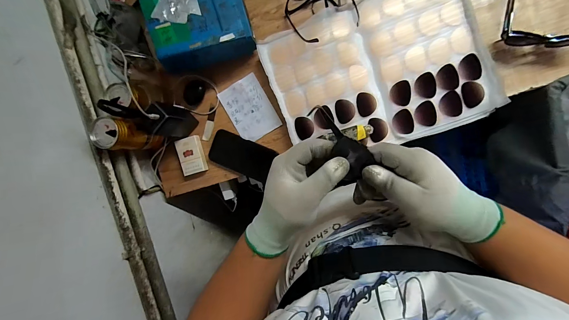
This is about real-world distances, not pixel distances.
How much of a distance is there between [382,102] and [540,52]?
1.026ft

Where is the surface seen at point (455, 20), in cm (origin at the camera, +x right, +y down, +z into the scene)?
(33.7, -27.5, 48.2)

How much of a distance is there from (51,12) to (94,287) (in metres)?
0.54

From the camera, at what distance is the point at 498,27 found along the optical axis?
19.40 inches

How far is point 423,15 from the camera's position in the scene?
0.49 meters

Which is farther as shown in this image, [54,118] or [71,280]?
[54,118]

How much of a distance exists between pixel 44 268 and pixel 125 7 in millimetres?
583

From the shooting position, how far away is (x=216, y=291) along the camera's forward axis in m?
0.32

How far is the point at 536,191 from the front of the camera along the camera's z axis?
544mm

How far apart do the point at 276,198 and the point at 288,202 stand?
1.5 centimetres

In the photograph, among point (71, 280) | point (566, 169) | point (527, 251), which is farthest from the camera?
point (566, 169)

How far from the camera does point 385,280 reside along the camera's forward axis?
0.790 ft

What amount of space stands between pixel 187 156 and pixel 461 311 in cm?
57.7

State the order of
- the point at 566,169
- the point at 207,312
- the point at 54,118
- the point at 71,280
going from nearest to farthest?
the point at 207,312 < the point at 71,280 < the point at 54,118 < the point at 566,169

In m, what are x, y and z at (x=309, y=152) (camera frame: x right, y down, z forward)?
(0.028, -0.008, 0.267)

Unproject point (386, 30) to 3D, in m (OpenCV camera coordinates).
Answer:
(0.210, -0.267, 0.504)

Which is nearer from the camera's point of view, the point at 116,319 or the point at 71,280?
the point at 71,280

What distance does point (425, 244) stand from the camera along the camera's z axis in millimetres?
288

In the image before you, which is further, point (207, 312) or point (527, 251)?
point (207, 312)

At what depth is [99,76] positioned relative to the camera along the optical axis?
1.779ft

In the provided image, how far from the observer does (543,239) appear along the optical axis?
0.820ft

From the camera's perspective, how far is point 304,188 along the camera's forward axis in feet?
0.86

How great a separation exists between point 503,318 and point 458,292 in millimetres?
33
